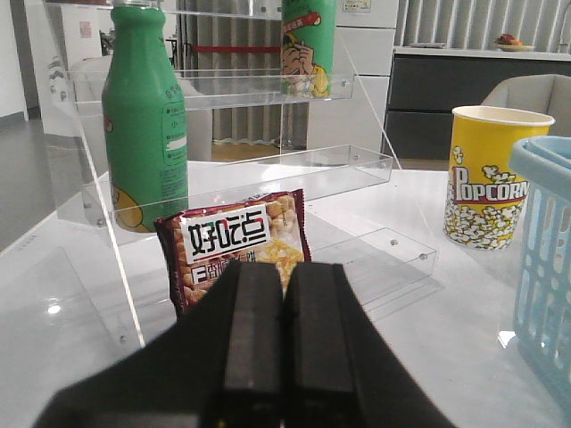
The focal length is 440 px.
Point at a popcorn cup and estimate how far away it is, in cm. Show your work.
Location: (491, 174)
Edges: (492, 249), (504, 108)
Apparent span = √((504 - 492)² + (249 - 108)²) = 142 px
Real span ≈ 19.2 cm
Distance = focal length × real span / apparent span = 440 × 19.2 / 142 = 59.5 cm
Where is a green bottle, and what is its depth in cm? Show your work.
Location: (144, 117)
Edges: (104, 118), (185, 112)
Apparent span = √((185 - 104)² + (118 - 112)²) = 81 px
Real span ≈ 6.3 cm
Distance = focal length × real span / apparent span = 440 × 6.3 / 81 = 34.2 cm
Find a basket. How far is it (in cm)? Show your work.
Location: (544, 259)
Edges: (540, 136), (540, 375)
Apparent span = 375 - 136 = 239 px
Real span ≈ 20.1 cm
Distance = focal length × real span / apparent span = 440 × 20.1 / 239 = 37.0 cm
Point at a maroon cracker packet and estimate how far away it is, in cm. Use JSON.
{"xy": [236, 245], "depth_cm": 36.7}
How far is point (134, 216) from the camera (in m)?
0.365
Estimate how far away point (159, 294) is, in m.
0.465
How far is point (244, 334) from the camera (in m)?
0.082
